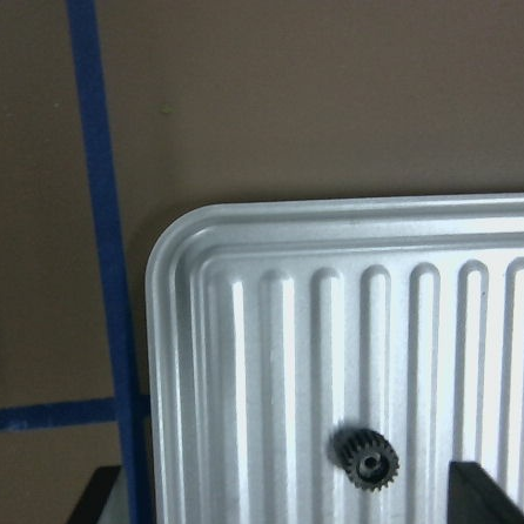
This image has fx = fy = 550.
- In the wrist cam, what up/down offset separates the end effector's pointing axis from the ribbed metal tray seen at (435,322)?
- 0.03m up
- I need to line up with the ribbed metal tray seen at (435,322). How far sideways?
- 0.07m to the right
- Forward distance along the tool axis, fingertips to the ribbed metal tray seen at (435,322)?
- 0.07m
